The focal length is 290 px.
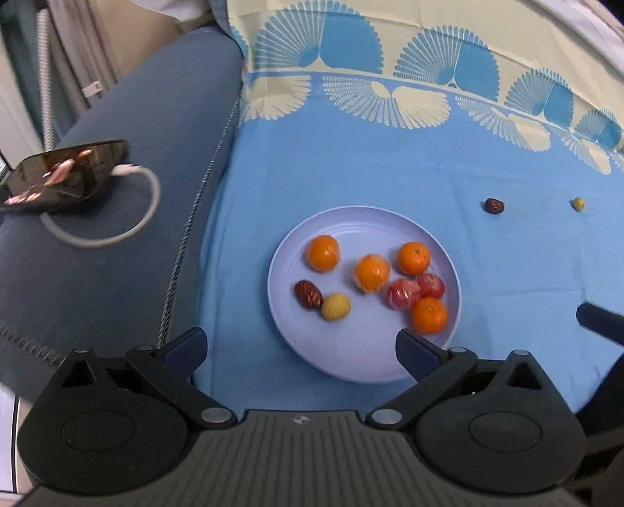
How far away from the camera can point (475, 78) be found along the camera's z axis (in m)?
0.485

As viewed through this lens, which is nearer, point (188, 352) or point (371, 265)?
point (188, 352)

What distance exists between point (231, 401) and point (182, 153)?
0.864ft

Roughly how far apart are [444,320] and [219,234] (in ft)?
0.872

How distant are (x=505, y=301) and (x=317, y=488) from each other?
13.57 inches

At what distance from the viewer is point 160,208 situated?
9.70 inches

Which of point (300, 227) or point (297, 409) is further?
point (300, 227)

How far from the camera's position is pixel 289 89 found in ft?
1.713

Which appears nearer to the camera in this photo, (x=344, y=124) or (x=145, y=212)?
(x=145, y=212)

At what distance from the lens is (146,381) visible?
0.236 feet

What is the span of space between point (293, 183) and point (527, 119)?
653 mm

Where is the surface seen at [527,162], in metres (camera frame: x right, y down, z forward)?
(0.444, -0.194, 0.423)

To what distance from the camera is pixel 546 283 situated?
0.959ft

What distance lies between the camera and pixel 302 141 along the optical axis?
449 mm

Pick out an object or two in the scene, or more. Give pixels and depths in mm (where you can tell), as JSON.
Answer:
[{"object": "phone", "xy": [62, 176], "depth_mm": 175}, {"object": "small yellow fruit", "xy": [335, 307], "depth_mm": 271}, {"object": "pale lilac plate", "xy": [351, 363], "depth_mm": 259}, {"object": "brown date", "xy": [308, 295], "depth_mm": 281}, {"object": "backrest", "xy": [390, 59], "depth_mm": 483}, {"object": "small yellow-green fruit", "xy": [578, 204]}]

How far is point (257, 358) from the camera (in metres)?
0.262

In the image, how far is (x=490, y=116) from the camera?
50.0 centimetres

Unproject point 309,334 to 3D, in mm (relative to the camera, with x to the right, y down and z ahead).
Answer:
(5, 71, 273)
